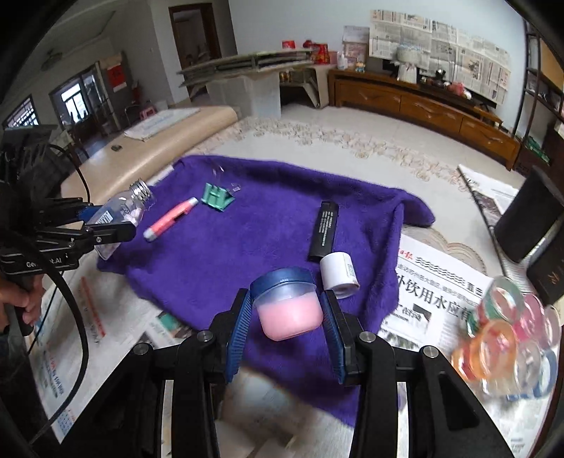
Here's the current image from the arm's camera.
[INFO] the small pink jar at [287, 310] z-depth: 106 mm
[INFO] the point at [326, 189]/the point at [373, 358] closer to camera: The point at [373, 358]
[INFO] the towel at [246, 254] depth (from camera): 221 mm
[INFO] the point at [186, 182] camera range: 303 mm
[INFO] depth order the point at [171, 132] vs the point at [189, 254] - farther: The point at [171, 132]
